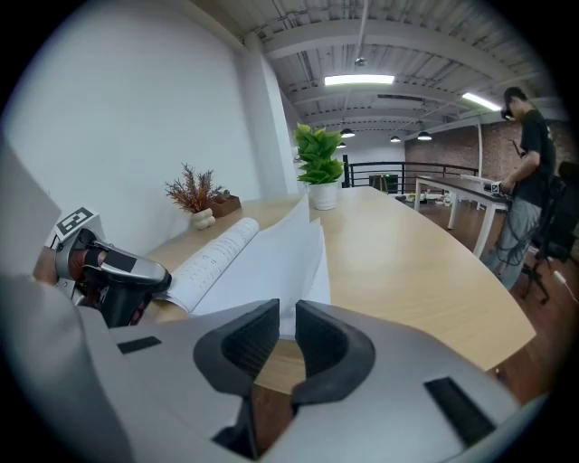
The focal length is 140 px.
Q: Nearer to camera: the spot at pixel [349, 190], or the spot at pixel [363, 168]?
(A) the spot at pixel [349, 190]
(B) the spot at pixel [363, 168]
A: A
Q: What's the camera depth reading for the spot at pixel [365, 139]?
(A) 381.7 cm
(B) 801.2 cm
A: A
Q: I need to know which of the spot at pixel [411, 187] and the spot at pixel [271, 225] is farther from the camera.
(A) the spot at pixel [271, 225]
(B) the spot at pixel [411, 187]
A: B
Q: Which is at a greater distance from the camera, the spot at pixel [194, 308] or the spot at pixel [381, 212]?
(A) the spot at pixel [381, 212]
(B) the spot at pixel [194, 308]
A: A
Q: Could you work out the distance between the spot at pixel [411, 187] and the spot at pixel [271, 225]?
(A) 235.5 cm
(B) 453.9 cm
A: B
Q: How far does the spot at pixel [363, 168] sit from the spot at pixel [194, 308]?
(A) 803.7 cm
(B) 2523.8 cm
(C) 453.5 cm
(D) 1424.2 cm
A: C
